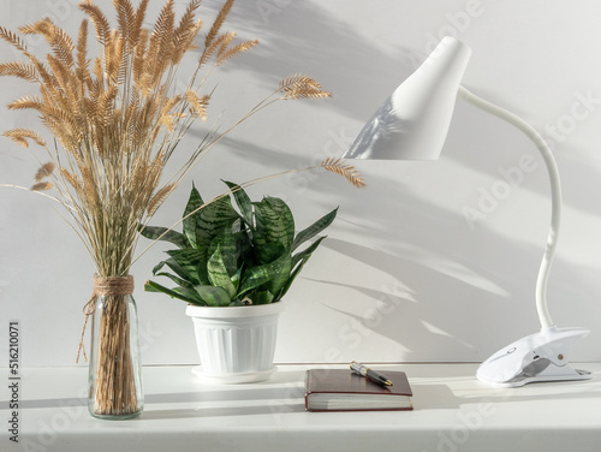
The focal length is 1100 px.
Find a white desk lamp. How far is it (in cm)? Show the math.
Pixel: (426, 141)
Endpoints: (414, 73), (558, 379)
Span in pixels = √((558 − 414)² + (379 − 73)²) = 338 px
True span ≈ 43.3 cm
Depth = focal length × true span / span in pixels = 1100 × 43.3 / 338 = 140.9 cm
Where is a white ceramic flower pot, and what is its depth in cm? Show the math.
Pixel: (236, 342)
Endpoints: (198, 351), (277, 331)
Span in pixels = √((277 − 198)² + (351 − 331)²) = 81 px
True span ≈ 11.4 cm
Depth = focal length × true span / span in pixels = 1100 × 11.4 / 81 = 154.8 cm
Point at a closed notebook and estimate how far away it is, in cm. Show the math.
Pixel: (355, 392)
Endpoints: (305, 388), (412, 394)
Span in pixels = √((412 − 305)² + (394 − 388)²) = 107 px
True span ≈ 13.6 cm
Depth = focal length × true span / span in pixels = 1100 × 13.6 / 107 = 139.8 cm
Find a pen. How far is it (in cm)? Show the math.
Pixel: (370, 374)
Endpoints: (351, 364), (391, 385)
Span in pixels = √((391 − 351)² + (385 − 364)²) = 45 px
True span ≈ 6.0 cm
Depth = focal length × true span / span in pixels = 1100 × 6.0 / 45 = 146.7 cm
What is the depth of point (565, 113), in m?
1.722
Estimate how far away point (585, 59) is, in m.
1.722
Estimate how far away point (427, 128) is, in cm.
138.3
